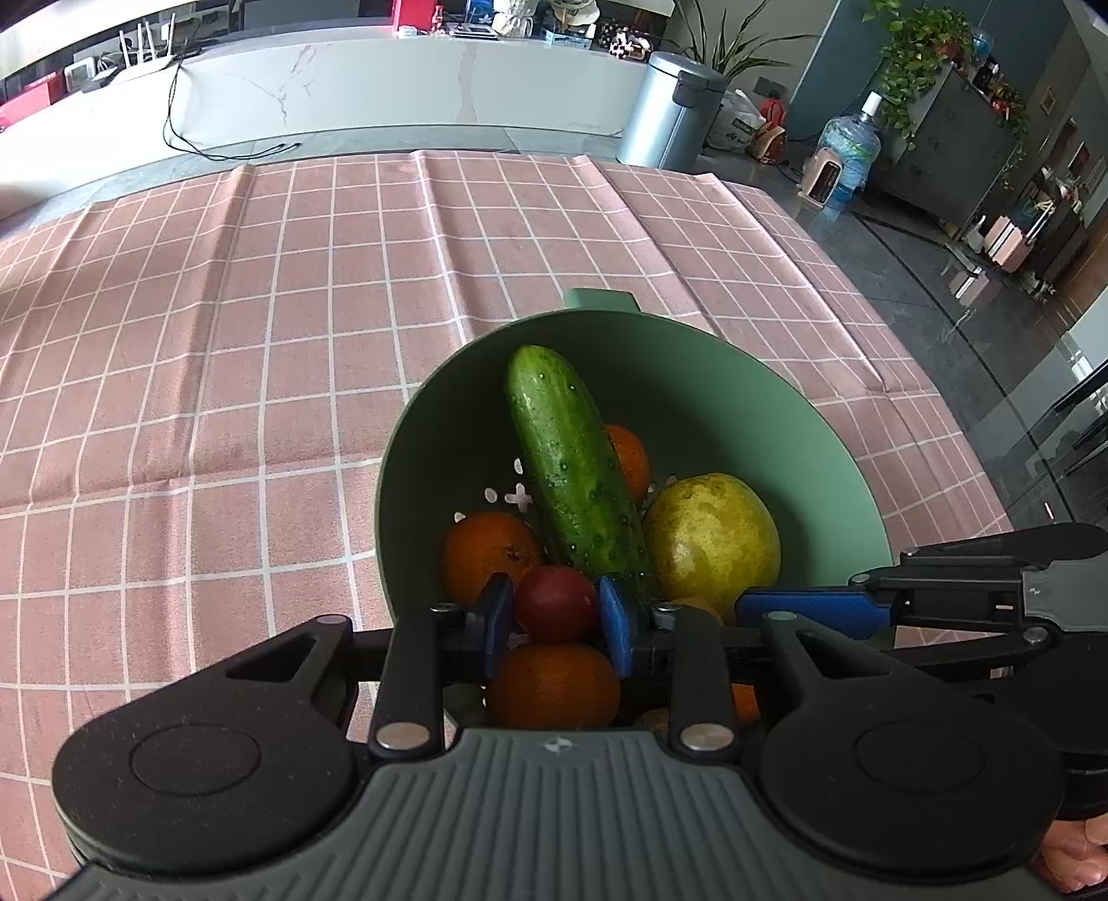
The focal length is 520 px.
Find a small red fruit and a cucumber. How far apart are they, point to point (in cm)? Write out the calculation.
Small red fruit: pixel (555, 603), depth ~ 16.0 cm
Cucumber: pixel (568, 457), depth ~ 17.9 cm
Offset across the image ~ 4.7 cm
Depth offset = 17.9 - 16.0 = 1.9 cm
Straight-line distance = sqrt(offset across the image**2 + depth offset**2) = sqrt(4.7**2 + 1.9**2) = 5.1 cm
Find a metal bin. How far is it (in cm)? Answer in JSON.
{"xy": [672, 111], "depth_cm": 119.4}
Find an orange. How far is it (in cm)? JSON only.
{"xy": [555, 682], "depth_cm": 15.2}
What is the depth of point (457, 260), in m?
0.33
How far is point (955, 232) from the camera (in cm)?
242.4
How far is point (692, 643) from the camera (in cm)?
8.7
